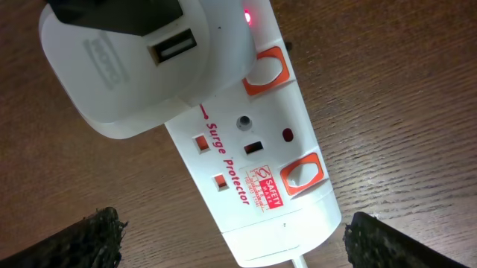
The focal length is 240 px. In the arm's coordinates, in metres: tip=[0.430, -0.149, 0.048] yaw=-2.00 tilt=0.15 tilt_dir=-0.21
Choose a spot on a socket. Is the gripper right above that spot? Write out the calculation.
Socket: at (253, 149)
Where the gripper would land: (238, 186)
Gap right in the image: about 0.007 m
Gap up in the image: about 0.021 m
Image right, in the arm's axes = (cos(yaw), sin(yaw)) = (cos(-2.00), sin(-2.00)) = (-0.416, -0.909)
Image up, in the arm's axes = (-sin(yaw), cos(yaw)) = (0.909, -0.416)
Move = gap right * image right + gap up * image up = 0.007 * (-0.416, -0.909) + 0.021 * (0.909, -0.416) = (0.016, -0.015) m
New position = tip + move = (0.430, -0.149) + (0.016, -0.015) = (0.446, -0.164) m
Distance to move = sqrt(0.016^2 + (-0.015)^2) = 0.022 m
Lined up (within 0.02 m)? 0.022 >= 0.02, so no
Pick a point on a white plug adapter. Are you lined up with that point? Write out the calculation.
White plug adapter: at (127, 60)
Where the gripper would land: (238, 186)
Gap right in the image: about -0.032 m
Gap up in the image: about 0.061 m
Image right, in the arm's axes = (cos(yaw), sin(yaw)) = (cos(-2.00), sin(-2.00)) = (-0.416, -0.909)
Image up, in the arm's axes = (-sin(yaw), cos(yaw)) = (0.909, -0.416)
Move = gap right * image right + gap up * image up = -0.032 * (-0.416, -0.909) + 0.061 * (0.909, -0.416) = (0.069, 0.004) m
New position = tip + move = (0.430, -0.149) + (0.069, 0.004) = (0.499, -0.145) m
Distance to move = sqrt(0.069^2 + 0.004^2) = 0.069 m
Lined up (within 0.02 m)? 0.069 >= 0.02, so no
